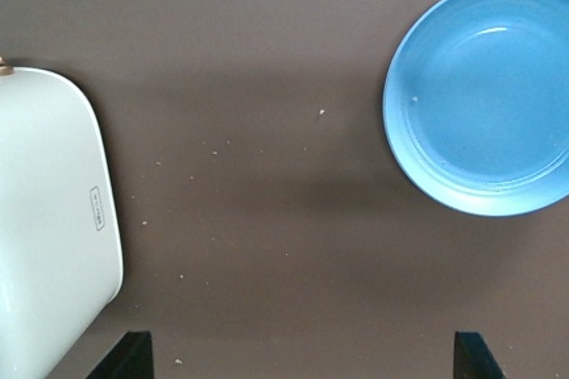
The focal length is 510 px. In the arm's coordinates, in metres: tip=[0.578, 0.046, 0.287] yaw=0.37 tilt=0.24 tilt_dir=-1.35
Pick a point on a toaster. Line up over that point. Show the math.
Toaster: pixel (19, 252)
Spot straight below the gripper: (336, 111)
Gap right in the picture ≈ -0.203 m
Gap up in the picture ≈ -0.053 m
Picture right, in the arm's axes = (cos(yaw), sin(yaw)) = (cos(0.37), sin(0.37)) = (0.932, 0.362)
Picture up, in the arm's axes = (-sin(yaw), cos(yaw)) = (-0.362, 0.932)
Move = gap right × picture right + gap up × picture up = -0.203 × (0.932, 0.362) + (-0.053) × (-0.362, 0.932) = (-0.170, -0.123) m
New position = tip + move = (0.578, 0.046) + (-0.170, -0.123) = (0.408, -0.077) m
Distance to move = √((-0.170)² + (-0.123)²) = 0.210 m
Lined up before the move (within 0.02 m)? 0.210 ≥ 0.02, so no
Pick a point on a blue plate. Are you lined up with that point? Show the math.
Blue plate: pixel (507, 91)
Spot straight below the gripper: (336, 111)
Gap right in the picture ≈ 0.145 m
Gap up in the picture ≈ 0.017 m
Picture right, in the arm's axes = (cos(yaw), sin(yaw)) = (cos(0.37), sin(0.37)) = (0.932, 0.362)
Picture up, in the arm's axes = (-sin(yaw), cos(yaw)) = (-0.362, 0.932)
Move = gap right × picture right + gap up × picture up = 0.145 × (0.932, 0.362) + 0.017 × (-0.362, 0.932) = (0.129, 0.068) m
New position = tip + move = (0.578, 0.046) + (0.129, 0.068) = (0.707, 0.114) m
Distance to move = √(0.129² + 0.068²) = 0.146 m
Lined up (within 0.02 m)? 0.146 ≥ 0.02, so no
